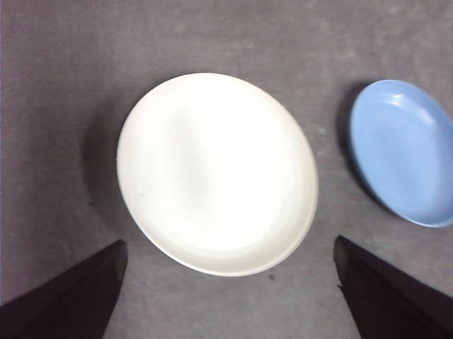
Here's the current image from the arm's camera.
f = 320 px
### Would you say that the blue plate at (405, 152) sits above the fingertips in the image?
Yes.

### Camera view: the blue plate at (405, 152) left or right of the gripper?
right

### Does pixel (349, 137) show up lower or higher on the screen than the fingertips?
Higher.

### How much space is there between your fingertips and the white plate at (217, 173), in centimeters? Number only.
21.3

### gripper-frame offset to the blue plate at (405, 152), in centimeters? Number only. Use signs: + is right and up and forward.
[23.4, -6.0, 31.4]

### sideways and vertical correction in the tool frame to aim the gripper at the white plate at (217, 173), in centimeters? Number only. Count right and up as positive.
[-1.6, -4.9]

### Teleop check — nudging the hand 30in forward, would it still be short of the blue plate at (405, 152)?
No.

